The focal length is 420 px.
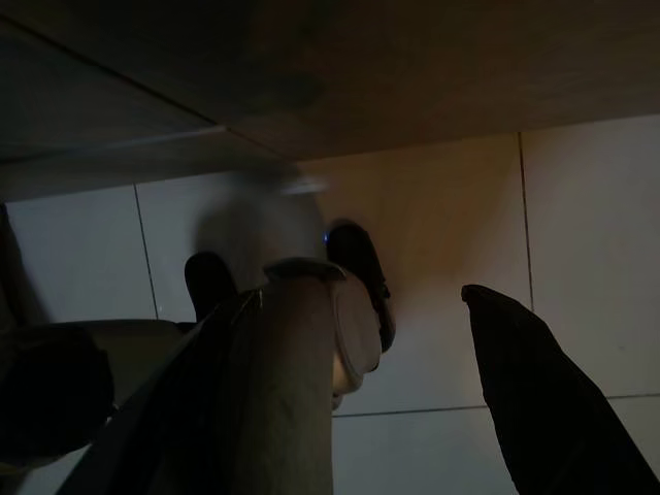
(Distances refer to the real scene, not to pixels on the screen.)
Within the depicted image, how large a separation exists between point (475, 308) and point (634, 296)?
0.61 metres

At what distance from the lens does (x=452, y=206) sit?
58.6 cm

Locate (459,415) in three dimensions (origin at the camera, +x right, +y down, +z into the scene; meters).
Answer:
(0.196, 0.265, 0.634)

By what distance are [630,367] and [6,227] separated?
0.99 m

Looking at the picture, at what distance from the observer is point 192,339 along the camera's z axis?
8.3 cm

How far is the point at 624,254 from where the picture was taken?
57.0 cm

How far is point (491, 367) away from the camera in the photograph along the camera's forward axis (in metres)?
0.10

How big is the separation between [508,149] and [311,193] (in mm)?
277

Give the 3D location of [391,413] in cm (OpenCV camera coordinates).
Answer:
(9.4, 26.7, 64.7)

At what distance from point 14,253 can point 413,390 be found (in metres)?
0.69

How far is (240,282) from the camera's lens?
0.64m

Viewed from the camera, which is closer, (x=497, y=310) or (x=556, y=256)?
(x=497, y=310)

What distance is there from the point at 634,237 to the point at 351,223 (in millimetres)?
384

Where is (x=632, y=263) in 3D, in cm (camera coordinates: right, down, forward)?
(41.3, 3.1, 56.9)

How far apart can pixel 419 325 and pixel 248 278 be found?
26.6 cm

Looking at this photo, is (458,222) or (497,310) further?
(458,222)

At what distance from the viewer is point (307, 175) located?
60.2 centimetres

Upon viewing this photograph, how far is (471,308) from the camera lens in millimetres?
110

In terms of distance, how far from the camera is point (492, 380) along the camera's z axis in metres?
0.10

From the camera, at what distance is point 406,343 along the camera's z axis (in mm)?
626

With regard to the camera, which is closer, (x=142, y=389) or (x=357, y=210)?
(x=142, y=389)
